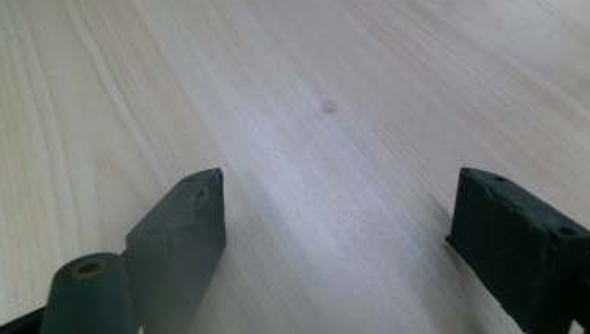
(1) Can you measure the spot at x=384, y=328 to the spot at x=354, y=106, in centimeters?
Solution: ~7.7 centimeters
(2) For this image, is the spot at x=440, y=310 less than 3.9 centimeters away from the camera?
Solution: no
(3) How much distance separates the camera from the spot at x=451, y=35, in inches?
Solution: ~5.9 inches
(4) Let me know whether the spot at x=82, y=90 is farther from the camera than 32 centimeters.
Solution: no
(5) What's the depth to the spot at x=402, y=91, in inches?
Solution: ~5.3 inches
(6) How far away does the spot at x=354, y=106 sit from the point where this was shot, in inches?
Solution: ~5.2 inches
